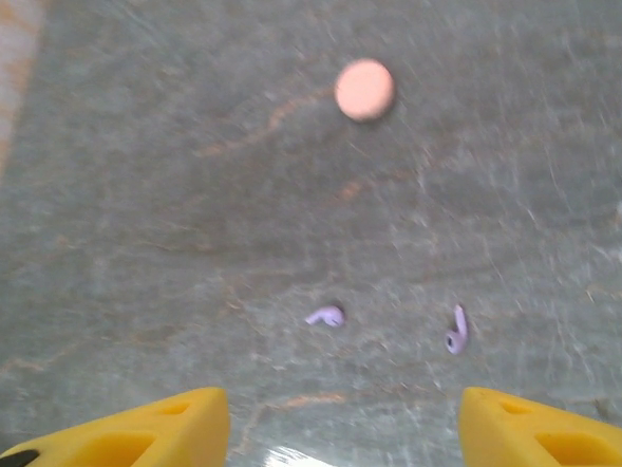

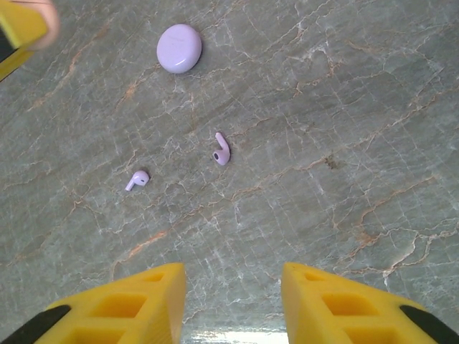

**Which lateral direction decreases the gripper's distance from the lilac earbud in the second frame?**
Left.

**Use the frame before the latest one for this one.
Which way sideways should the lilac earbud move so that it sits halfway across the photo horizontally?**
Left.

